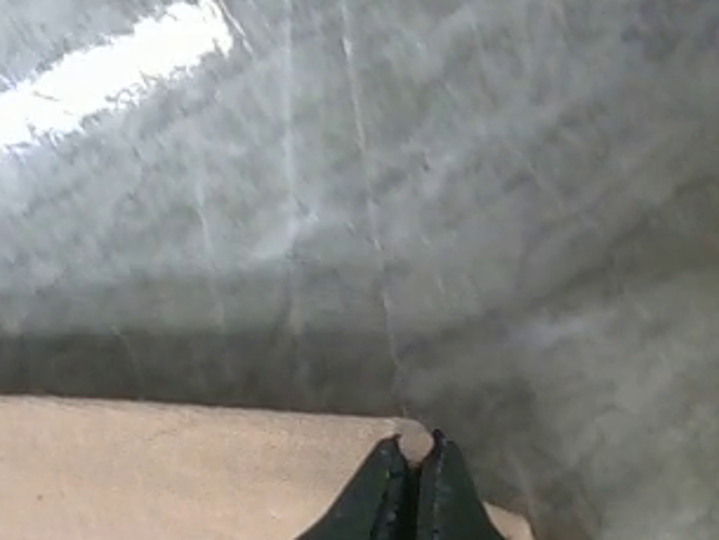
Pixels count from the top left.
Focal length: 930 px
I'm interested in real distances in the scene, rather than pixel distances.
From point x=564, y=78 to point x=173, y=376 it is 9.3 centimeters.
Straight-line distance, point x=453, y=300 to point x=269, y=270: 3.5 centimeters.
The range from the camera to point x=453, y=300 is 17.4 centimeters.
